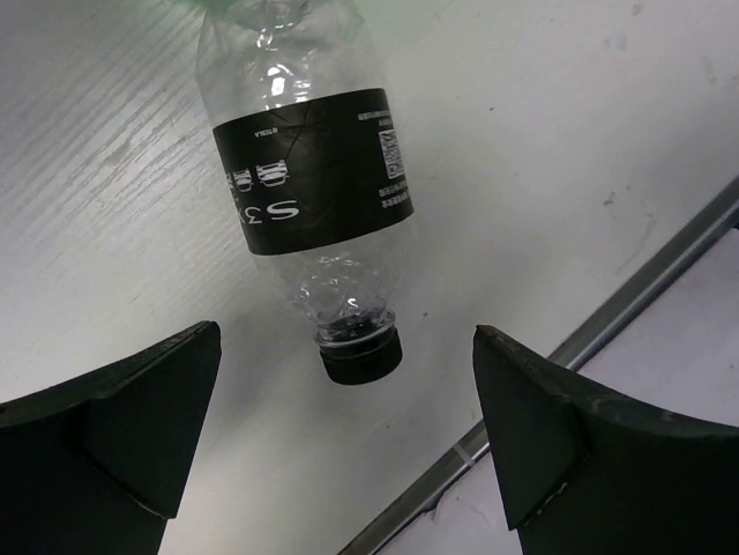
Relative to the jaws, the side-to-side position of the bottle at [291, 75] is 1.5 cm to the left.
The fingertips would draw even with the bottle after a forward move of 4.9 cm.
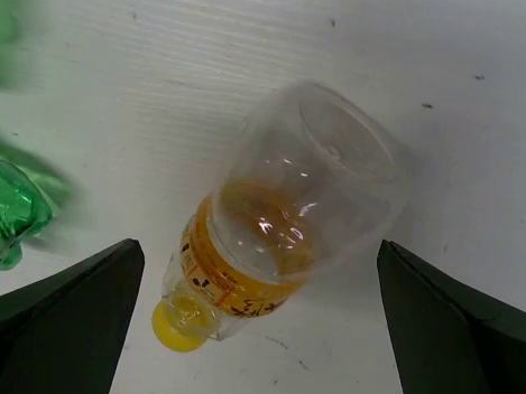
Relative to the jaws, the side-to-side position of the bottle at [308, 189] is 2.0 cm to the right.
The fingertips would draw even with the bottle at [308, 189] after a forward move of 4.8 cm.
